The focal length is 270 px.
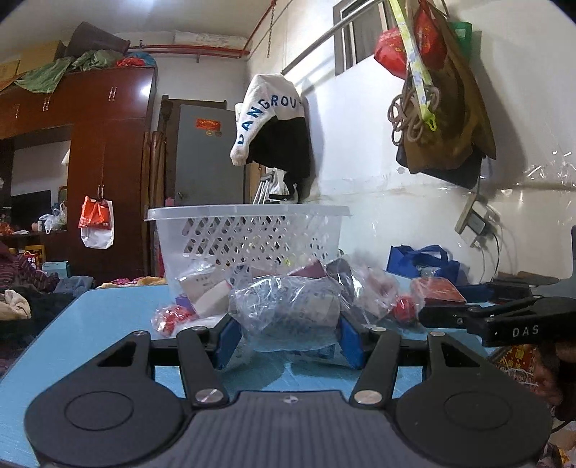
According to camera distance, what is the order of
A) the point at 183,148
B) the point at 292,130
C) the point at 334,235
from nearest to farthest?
1. the point at 334,235
2. the point at 292,130
3. the point at 183,148

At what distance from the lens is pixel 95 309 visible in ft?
0.97

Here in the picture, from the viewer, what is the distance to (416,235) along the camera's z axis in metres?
0.87

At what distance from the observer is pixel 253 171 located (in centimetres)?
276.3

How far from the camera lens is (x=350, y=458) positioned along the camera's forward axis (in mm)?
42

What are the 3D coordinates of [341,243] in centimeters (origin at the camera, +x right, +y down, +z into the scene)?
(26.0, -6.1, 129.5)

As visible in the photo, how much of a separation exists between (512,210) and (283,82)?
142.7 cm

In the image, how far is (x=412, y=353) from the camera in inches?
3.51

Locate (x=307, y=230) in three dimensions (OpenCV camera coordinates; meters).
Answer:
(0.026, -0.033, 0.354)

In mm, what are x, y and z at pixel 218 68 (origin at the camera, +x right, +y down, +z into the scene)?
(-840, -2261, 2596)

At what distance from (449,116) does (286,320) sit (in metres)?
0.64

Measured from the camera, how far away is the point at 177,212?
0.953ft

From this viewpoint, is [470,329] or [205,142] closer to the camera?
[470,329]

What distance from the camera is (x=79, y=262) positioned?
1.90 metres

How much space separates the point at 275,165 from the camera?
1425 mm

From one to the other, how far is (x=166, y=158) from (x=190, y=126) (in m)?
0.42

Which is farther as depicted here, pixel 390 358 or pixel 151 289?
pixel 151 289

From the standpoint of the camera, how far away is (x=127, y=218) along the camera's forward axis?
2.08 metres

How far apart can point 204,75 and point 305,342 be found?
3401mm

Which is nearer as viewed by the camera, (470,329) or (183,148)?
(470,329)

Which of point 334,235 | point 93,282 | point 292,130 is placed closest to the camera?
point 334,235

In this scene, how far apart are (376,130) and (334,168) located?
0.34 meters

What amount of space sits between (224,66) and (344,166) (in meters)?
2.55
